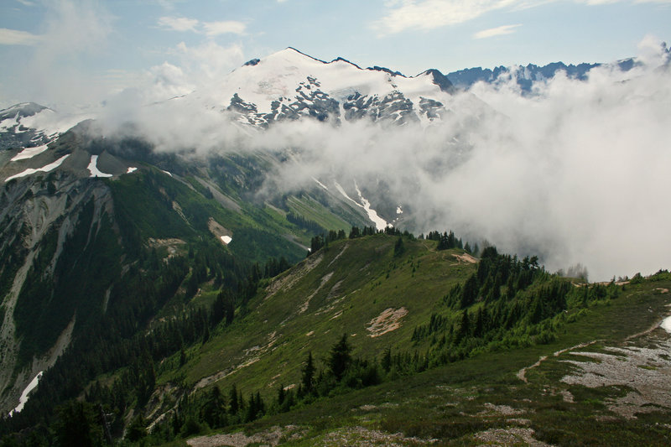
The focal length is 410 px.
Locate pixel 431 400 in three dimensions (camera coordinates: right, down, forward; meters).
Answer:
(9.70, 17.87, 41.75)

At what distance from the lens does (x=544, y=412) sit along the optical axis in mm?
33719

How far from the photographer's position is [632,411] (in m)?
33.0

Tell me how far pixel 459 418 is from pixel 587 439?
33.0 feet

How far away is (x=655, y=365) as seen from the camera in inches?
1734

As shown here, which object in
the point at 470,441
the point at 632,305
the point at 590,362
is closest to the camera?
the point at 470,441

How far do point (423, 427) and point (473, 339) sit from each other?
32.0 metres

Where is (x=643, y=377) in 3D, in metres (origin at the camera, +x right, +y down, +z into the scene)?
(30.26, 15.15, 40.59)

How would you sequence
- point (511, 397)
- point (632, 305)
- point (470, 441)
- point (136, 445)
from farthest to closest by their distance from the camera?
point (632, 305), point (136, 445), point (511, 397), point (470, 441)

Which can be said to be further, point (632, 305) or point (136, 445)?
point (632, 305)

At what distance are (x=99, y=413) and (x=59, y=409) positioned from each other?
707 centimetres

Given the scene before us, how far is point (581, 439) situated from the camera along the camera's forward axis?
89.0 ft

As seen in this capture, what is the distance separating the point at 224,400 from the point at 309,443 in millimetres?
40099

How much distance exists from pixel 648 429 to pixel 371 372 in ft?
112

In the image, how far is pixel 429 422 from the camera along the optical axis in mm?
34625

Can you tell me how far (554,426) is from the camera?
30016 millimetres

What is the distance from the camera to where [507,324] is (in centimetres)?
6700

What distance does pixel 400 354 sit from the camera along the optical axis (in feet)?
213

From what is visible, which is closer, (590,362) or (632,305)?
(590,362)

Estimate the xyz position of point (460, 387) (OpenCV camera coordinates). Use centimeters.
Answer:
(1353, 1777, 4494)

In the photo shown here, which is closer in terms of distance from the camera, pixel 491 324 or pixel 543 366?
pixel 543 366

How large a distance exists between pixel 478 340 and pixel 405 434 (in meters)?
33.2

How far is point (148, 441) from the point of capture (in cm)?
5716
